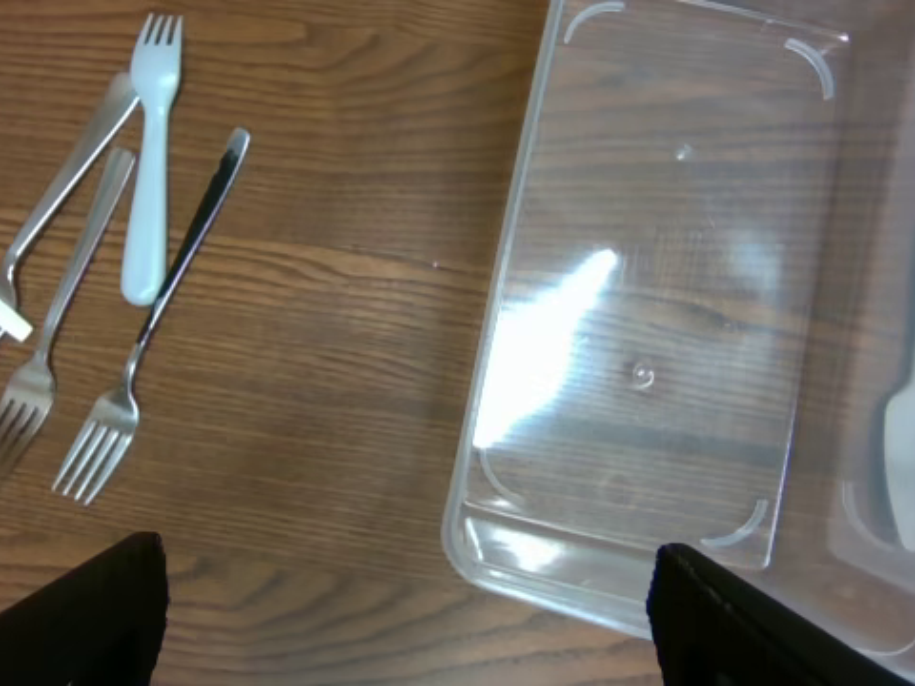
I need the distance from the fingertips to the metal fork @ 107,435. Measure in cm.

Around 26.0 cm, I'd say.

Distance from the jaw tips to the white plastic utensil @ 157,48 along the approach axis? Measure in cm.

Around 28.6 cm to go.

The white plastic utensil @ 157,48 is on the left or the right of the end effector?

Left!

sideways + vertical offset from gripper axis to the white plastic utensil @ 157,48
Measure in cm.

It's 13.3 cm left and 7.0 cm up.

